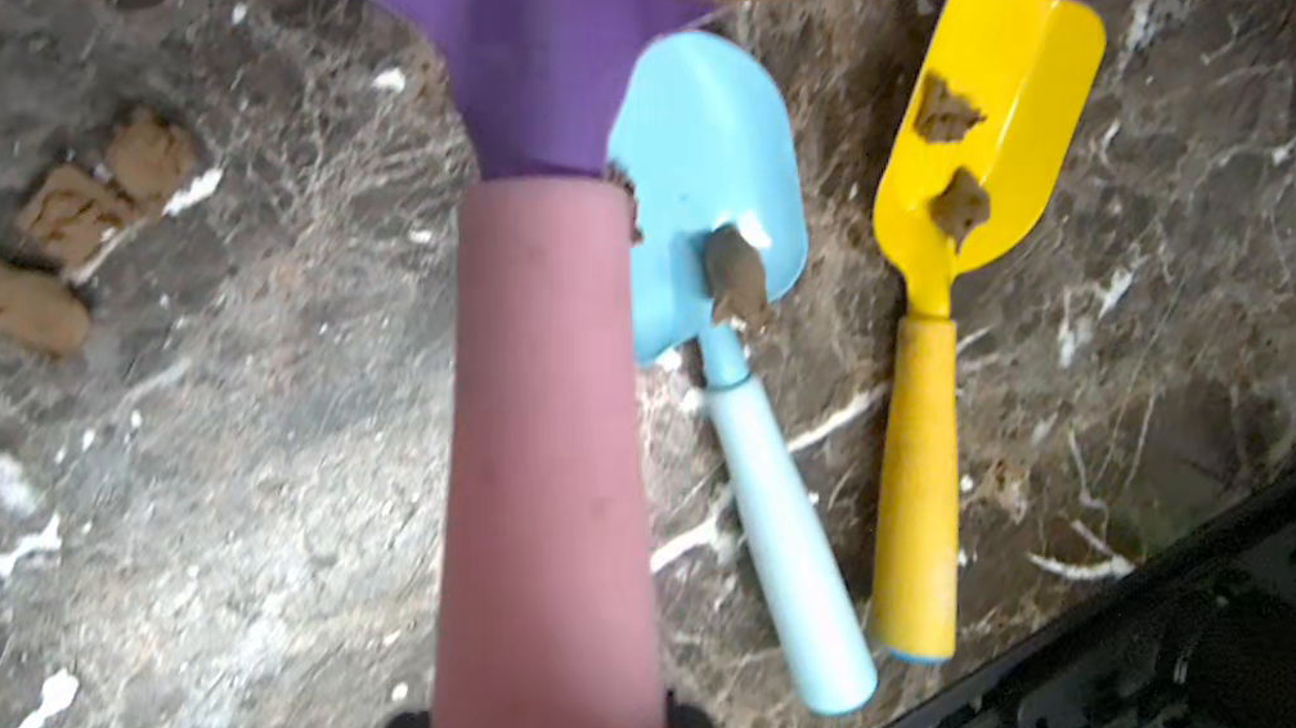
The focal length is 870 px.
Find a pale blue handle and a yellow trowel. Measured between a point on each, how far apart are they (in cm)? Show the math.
Pale blue handle: pixel (777, 517), depth: about 26.3 cm
Yellow trowel: pixel (1001, 89), depth: about 28.0 cm
Offset across the image: about 14.7 cm
Depth offset = 28.0 - 26.3 = 1.7 cm
Distance = sqrt(offset across the image^2 + depth offset^2) = sqrt(14.7^2 + 1.7^2) = 14.8 cm
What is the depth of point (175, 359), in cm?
22.3
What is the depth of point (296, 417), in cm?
23.5
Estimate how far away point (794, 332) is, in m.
0.284
